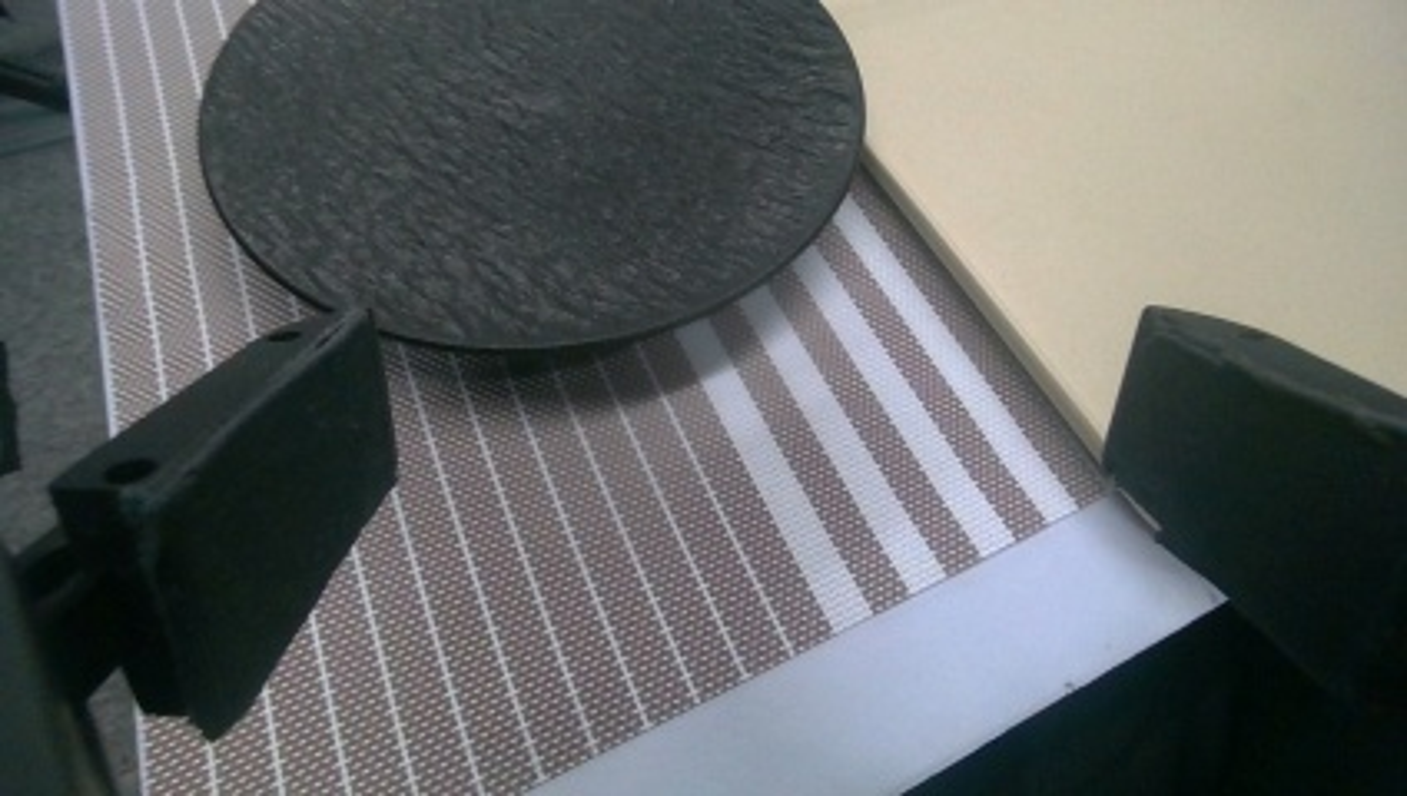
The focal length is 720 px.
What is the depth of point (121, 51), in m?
0.255
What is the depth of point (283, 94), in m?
0.232
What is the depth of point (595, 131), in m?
0.241
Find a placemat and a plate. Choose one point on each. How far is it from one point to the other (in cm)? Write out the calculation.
Placemat: at (665, 499), depth ~ 19.1 cm
Plate: at (535, 157), depth ~ 23.4 cm
Gap across the image ~ 11.4 cm
Depth gap = 23.4 - 19.1 = 4.3 cm
Distance = sqrt(gap across the image**2 + depth gap**2) = sqrt(11.4**2 + 4.3**2) = 12.2 cm
